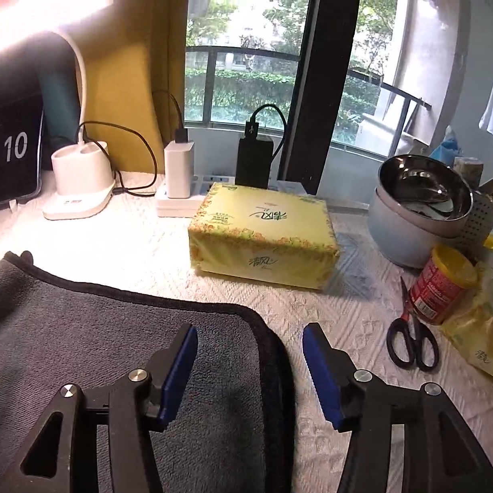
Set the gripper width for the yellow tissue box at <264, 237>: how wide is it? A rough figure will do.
12cm
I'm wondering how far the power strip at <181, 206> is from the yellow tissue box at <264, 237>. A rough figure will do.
13cm
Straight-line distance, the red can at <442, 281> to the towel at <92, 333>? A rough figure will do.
29cm
